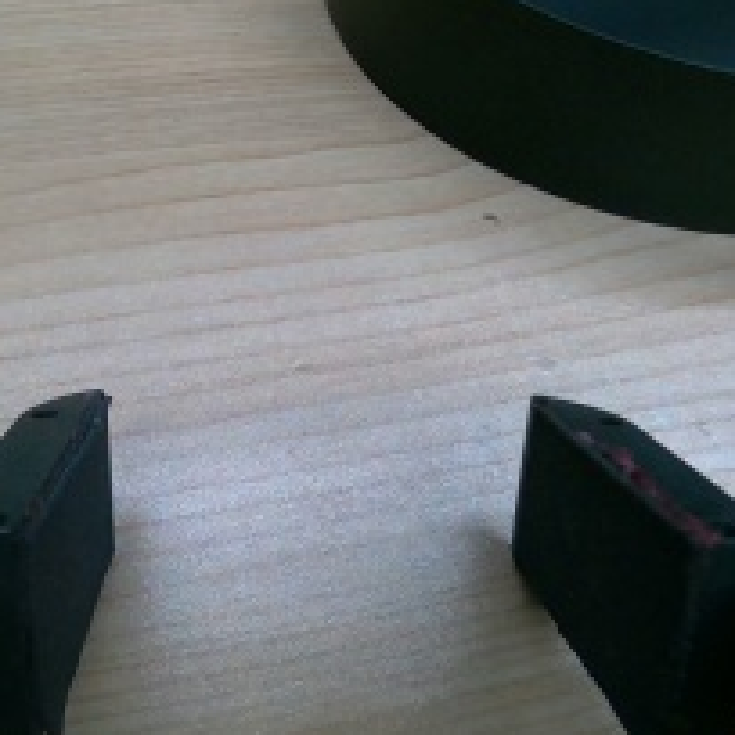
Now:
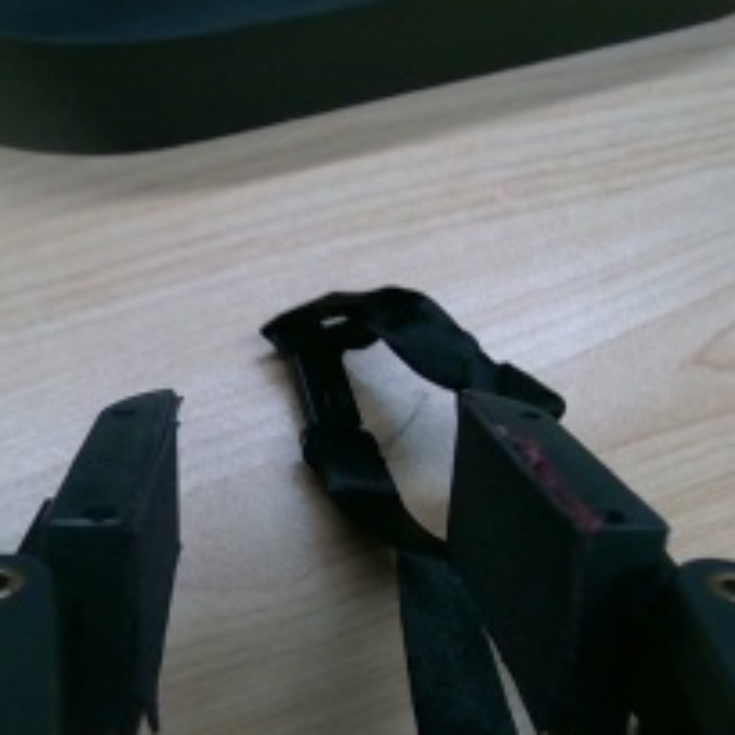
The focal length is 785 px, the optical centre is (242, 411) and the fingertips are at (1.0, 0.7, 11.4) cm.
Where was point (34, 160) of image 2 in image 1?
[634, 229]
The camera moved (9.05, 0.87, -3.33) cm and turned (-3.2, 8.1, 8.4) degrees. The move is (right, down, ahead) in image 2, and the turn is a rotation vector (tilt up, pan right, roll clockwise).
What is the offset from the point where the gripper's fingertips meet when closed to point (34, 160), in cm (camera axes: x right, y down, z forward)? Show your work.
Same point in image 1: (634, 229)
Lens distortion: small
With the camera's turn undone = (634, 229) rotated by (3.2, -8.1, -8.4) degrees = (477, 148)
Disparity in x = 477 - 34 = 443 px
Pixels from centre = 477 - 242 = 235 px
Depth = (focal length · move right - pixels from centre · move ahead) / disparity = (785 · 9.05 - 235 · (-3.33)) / 443 = (7104.25 - (-782.55)) / 443 = 7886.8 / 443 = 17.8 cm
Right of the camera = (x - centre x) · depth / focal length = (34 - 242) · 17.8 / 785 = -4.7 cm
Down from the camera = (y - centre y) · depth / focal length = (160 - 411) · 17.8 / 785 = -5.7 cm
Offset = (right, down, depth) - fingertips = (-4.7, -5.7, 17.8) - (1.0, 0.7, 11.4) = (-5.7, -6.4, 6.4) cm
Is that point where the fingertips would close? no
